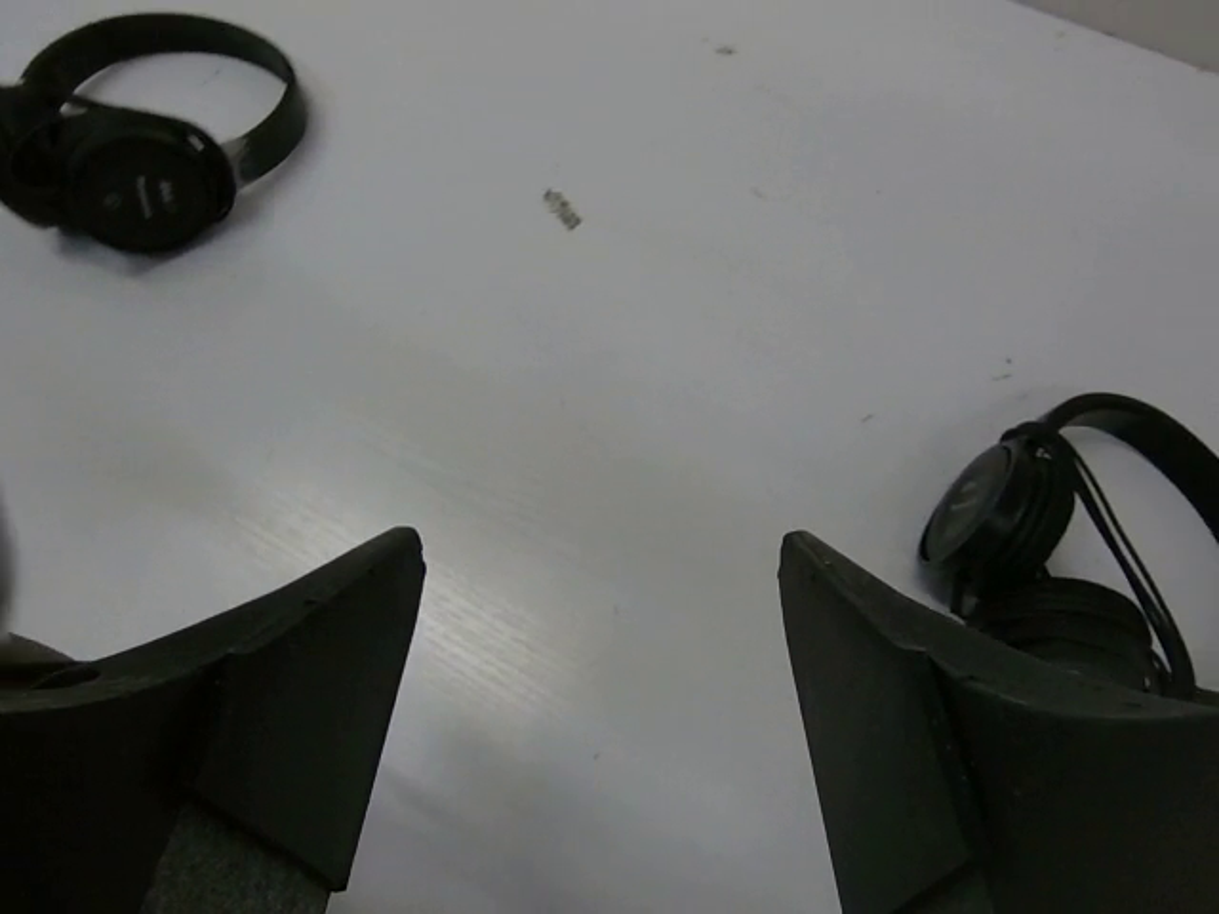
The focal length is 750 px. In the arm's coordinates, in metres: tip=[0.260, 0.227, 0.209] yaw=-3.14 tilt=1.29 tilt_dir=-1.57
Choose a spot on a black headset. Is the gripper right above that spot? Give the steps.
Black headset: pixel (141, 141)
Where the gripper would land: (611, 679)
Gap right in the picture ≈ -0.229 m
Gap up in the picture ≈ 0.238 m
Picture right, in the arm's axes = (cos(yaw), sin(yaw)) = (cos(-3.14), sin(-3.14)) = (-1.000, -0.002)
Picture up, in the arm's axes = (-sin(yaw), cos(yaw)) = (0.002, -1.000)
Move = gap right × picture right + gap up × picture up = -0.229 × (-1.000, -0.002) + 0.238 × (0.002, -1.000) = (0.229, -0.238) m
Goal = tip + move = (0.260, 0.227) + (0.229, -0.238) = (0.489, -0.011) m
Distance to move = √(0.229² + (-0.238)²) = 0.330 m
Lined up (within 0.02 m)? 0.330 ≥ 0.02, so no
